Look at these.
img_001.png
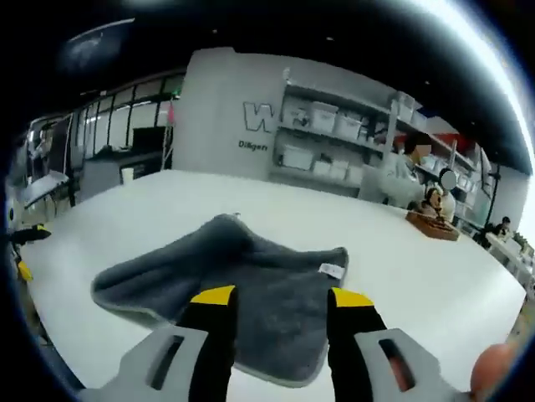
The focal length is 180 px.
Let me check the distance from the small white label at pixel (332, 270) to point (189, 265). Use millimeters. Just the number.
287
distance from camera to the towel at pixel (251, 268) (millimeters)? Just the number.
337
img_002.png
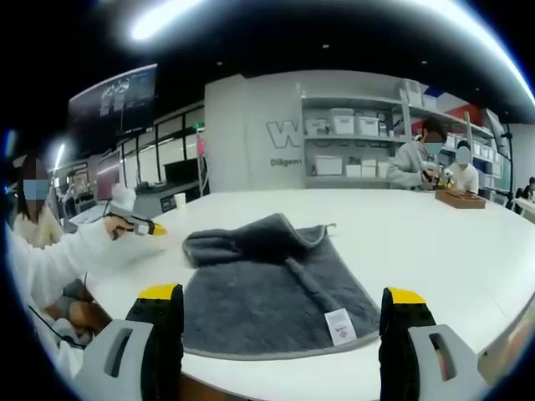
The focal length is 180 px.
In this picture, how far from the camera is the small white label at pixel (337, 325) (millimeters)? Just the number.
181
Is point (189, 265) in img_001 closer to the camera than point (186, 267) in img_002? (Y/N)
Y
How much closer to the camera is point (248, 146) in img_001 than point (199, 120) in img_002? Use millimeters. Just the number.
593
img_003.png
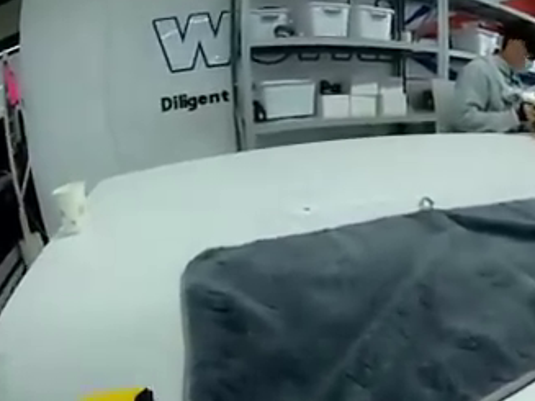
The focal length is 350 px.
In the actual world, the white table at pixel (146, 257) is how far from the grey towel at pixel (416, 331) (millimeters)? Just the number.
360
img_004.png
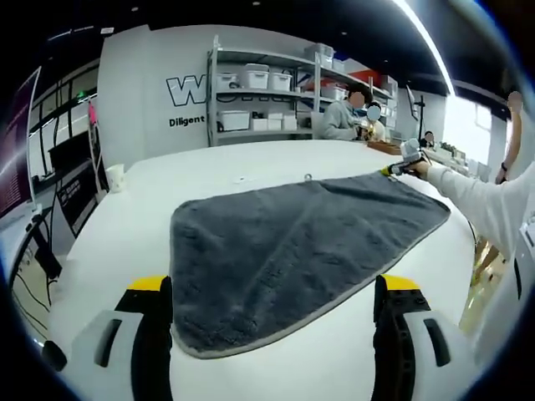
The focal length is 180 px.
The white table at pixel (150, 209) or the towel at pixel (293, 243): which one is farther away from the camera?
white table
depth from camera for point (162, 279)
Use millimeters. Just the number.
88
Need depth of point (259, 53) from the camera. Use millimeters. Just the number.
1674
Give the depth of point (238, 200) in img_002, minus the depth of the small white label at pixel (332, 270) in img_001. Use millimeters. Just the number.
665
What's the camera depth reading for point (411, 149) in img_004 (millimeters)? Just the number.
431
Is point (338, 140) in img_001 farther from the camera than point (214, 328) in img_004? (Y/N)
Y
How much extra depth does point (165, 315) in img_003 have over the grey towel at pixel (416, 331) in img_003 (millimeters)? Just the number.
82
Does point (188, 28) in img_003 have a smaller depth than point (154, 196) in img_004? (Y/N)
N
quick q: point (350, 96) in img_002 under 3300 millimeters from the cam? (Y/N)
Y
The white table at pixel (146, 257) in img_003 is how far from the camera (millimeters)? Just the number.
459
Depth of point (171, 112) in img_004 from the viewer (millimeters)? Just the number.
1988
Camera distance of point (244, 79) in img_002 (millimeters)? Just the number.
2399
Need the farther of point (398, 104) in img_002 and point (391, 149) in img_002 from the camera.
point (391, 149) in img_002
